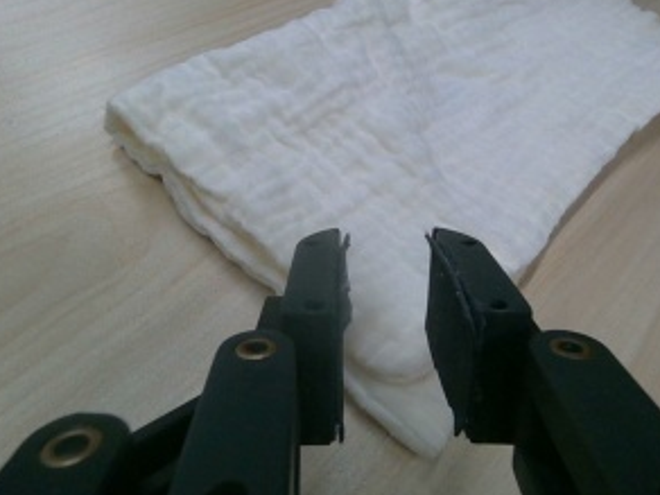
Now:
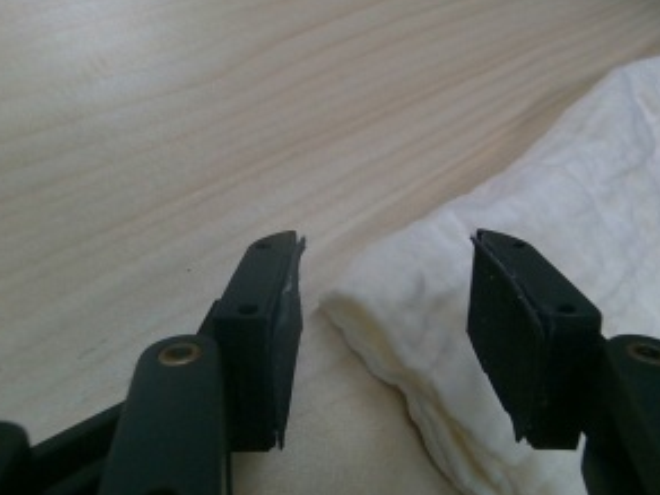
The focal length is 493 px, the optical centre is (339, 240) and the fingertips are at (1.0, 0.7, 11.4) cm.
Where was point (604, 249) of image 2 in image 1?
[325, 68]
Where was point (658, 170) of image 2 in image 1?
[408, 30]
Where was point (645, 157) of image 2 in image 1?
[385, 15]
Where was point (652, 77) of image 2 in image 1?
out of view
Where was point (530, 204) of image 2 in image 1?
[263, 42]
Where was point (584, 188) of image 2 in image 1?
[313, 31]
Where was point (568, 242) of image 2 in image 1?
[291, 64]
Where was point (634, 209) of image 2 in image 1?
[366, 46]
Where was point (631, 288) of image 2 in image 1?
[354, 97]
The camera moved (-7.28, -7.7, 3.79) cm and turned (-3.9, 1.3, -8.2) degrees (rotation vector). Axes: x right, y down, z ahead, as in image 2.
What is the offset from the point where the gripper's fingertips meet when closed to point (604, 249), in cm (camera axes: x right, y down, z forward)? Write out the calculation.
Same point in image 1: (325, 68)
Lens distortion: small
With the camera's turn undone = (325, 68) rotated by (3.9, -1.3, 8.2) degrees = (341, 28)
Shift in x = 341 - 604 = -263 px
Pixels from centre = 341 - 339 = 2 px
Depth = (focal length · move right - pixels from centre · move ahead) / shift = (493 · (-7.28) - 2 · 3.79) / (-263) = (-3589.04 - 7.58) / (-263) = -3596.62 / (-263) = 13.7 cm
Right of the camera = (x - centre x) · depth / focal length = (604 - 339) · 13.7 / 493 = 7.4 cm
Down from the camera = (y - centre y) · depth / focal length = (249 - 240) · 13.7 / 493 = 0.3 cm
From the fingertips = (right, down, depth) - fingertips = (7.4, 0.3, 13.7) - (1.0, 0.7, 11.4) = (6.4, -0.4, 2.3) cm
Is that point where the fingertips would close? no
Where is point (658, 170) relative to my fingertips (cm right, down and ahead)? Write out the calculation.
Same point in image 1: (408, 30)
Lens distortion: small
With the camera's turn undone = (408, 30) rotated by (3.9, -1.3, 8.2) degrees = (431, 2)
Shift in x = 431 - 658 = -227 px
Pixels from centre = 431 - 339 = 92 px
Depth = (focal length · move right - pixels from centre · move ahead) / shift = (493 · (-7.28) - 92 · 3.79) / (-227) = (-3589.04 - 348.68) / (-227) = -3937.72 / (-227) = 17.3 cm
Right of the camera = (x - centre x) · depth / focal length = (658 - 339) · 17.3 / 493 = 11.2 cm
Down from the camera = (y - centre y) · depth / focal length = (170 - 240) · 17.3 / 493 = -2.5 cm
From the fingertips = (right, down, depth) - fingertips = (11.2, -2.5, 17.3) - (1.0, 0.7, 11.4) = (10.2, -3.2, 5.9) cm
Is that point where the fingertips would close? no
